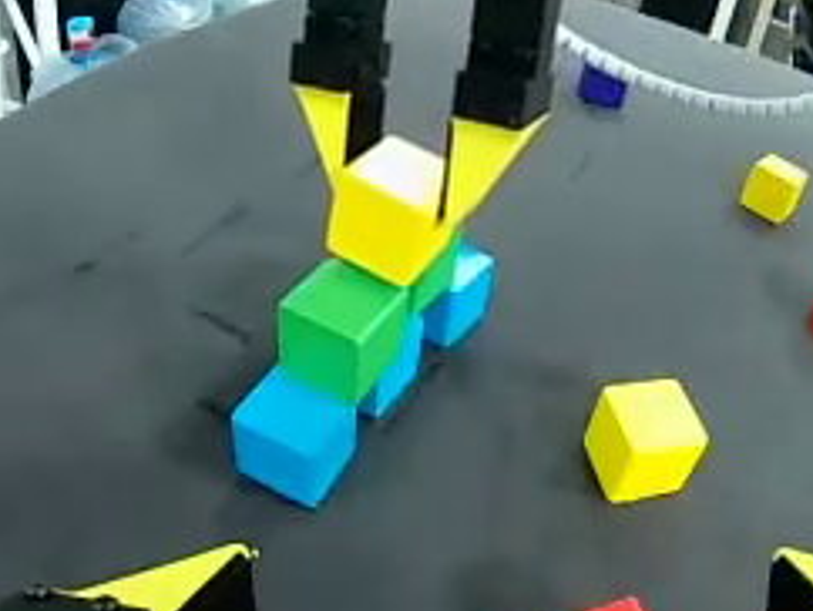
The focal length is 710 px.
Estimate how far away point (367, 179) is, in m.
0.203
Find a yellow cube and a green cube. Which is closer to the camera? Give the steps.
Yellow cube: pixel (646, 438), depth ≈ 23.2 cm
Green cube: pixel (337, 320), depth ≈ 20.7 cm
Depths: 20.7 < 23.2
Closer: green cube
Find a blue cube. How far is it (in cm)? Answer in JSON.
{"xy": [293, 438], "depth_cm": 20.5}
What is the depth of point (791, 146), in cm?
53.7
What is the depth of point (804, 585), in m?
0.091
